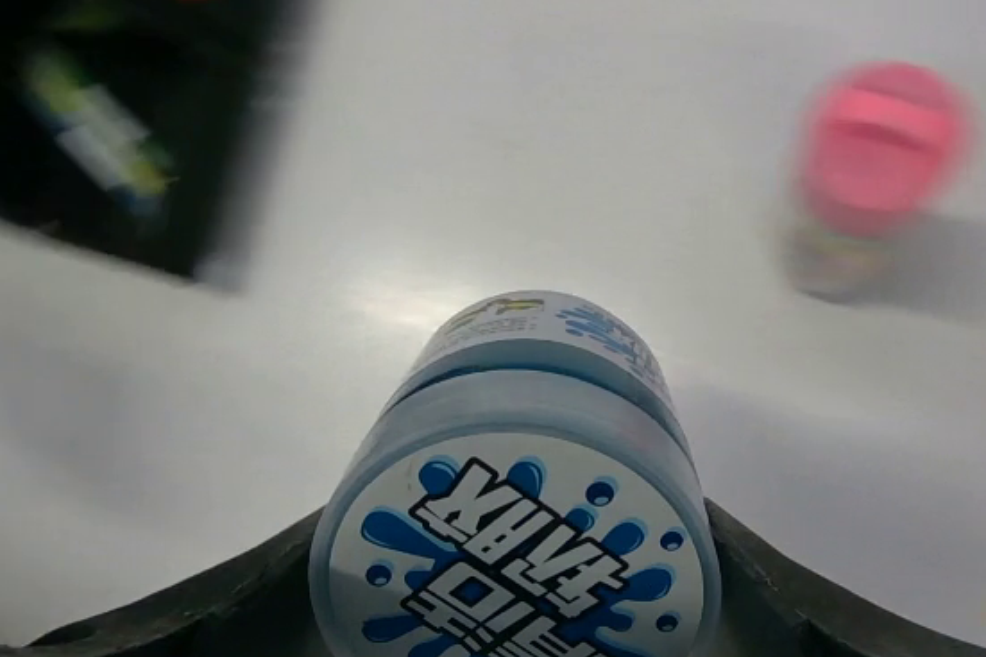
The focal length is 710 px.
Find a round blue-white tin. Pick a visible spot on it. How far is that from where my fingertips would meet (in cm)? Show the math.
Where the fingertips would meet: at (524, 511), depth ≈ 14.9 cm
Round blue-white tin: at (514, 573), depth ≈ 10.7 cm
Forward = object depth - fingertip depth = 10.7 - 14.9 = -4.2 cm
Right of the fingertips ≈ 0.0 cm
Down from the fingertips ≈ 0.4 cm
Straight-line distance = sqrt(forward^2 + right^2 + down^2) = sqrt((-4.2)^2 + 0.0^2 + 0.4^2) = 4.2 cm
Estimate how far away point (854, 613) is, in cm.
8.6
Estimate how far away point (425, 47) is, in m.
0.344
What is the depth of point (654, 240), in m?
0.321
